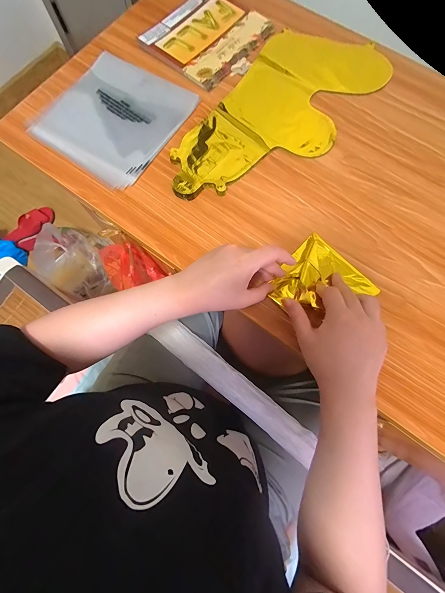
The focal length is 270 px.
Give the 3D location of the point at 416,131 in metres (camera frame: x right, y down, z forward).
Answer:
(0.313, -0.267, 0.441)

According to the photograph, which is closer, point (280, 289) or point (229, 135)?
point (280, 289)

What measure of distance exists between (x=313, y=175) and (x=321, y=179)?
0.014 meters

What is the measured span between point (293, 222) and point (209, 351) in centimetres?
30.3

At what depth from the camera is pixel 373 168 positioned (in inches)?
16.82

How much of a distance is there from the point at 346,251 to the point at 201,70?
394mm

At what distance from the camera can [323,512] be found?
0.997 ft

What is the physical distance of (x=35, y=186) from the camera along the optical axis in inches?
50.96

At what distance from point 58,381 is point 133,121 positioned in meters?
0.415

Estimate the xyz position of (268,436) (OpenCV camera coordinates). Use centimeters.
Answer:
(8.7, 26.5, 51.4)

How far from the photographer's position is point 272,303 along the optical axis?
0.398 metres

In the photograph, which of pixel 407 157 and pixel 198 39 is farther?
pixel 198 39

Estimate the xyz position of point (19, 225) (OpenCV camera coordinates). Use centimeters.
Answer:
(-90.2, -31.5, 121.2)

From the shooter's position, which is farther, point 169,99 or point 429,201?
point 169,99

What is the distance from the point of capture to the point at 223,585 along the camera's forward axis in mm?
324

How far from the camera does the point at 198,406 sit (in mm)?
452

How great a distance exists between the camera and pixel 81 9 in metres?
1.213

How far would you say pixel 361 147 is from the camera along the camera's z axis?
0.437m

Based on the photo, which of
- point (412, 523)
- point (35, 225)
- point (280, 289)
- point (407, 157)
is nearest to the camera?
point (280, 289)

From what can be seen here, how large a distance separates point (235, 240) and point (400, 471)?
1011mm

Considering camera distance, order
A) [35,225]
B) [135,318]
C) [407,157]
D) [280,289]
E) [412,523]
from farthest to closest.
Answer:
[35,225], [412,523], [407,157], [280,289], [135,318]

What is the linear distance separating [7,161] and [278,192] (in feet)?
4.880

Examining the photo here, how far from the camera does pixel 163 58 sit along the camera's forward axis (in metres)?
0.477
